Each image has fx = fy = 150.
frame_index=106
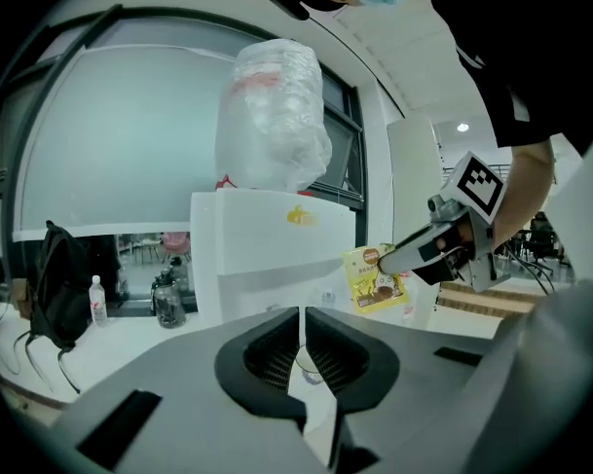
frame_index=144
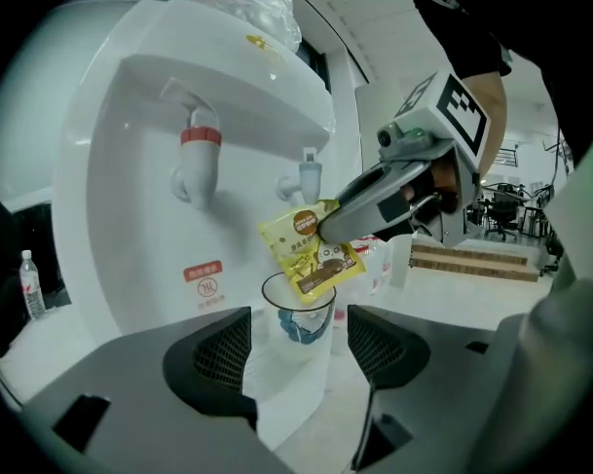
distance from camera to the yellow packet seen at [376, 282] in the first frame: 0.185 m.
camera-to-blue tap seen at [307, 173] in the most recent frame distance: 0.153 m.
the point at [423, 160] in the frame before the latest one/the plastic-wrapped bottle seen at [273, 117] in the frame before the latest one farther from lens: The point at [423, 160] in the frame before the latest one.
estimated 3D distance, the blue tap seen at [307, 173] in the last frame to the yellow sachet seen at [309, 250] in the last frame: 0.084 m.
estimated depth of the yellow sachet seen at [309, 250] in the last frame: 0.146 m.
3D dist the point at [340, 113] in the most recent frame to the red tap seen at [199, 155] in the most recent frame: 1.795 m.
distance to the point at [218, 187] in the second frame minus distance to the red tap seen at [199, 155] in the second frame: 0.061 m.
